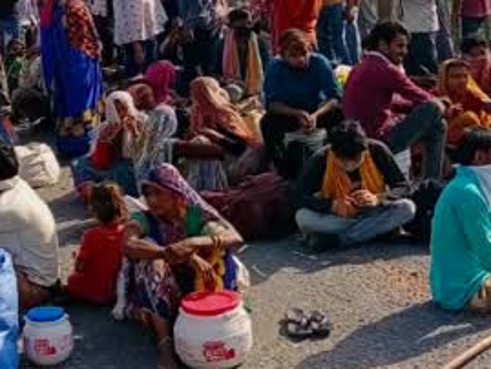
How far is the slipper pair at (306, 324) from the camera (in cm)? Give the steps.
Endpoints: (279, 323), (332, 323)
True size ~ 27.6 cm
Size in pixels = 332 - 279 = 53 px
Focal length ~ 1250 px
Depth = focal length * true size / size in pixels = 1250 * 27.6 / 53 = 650.9 cm
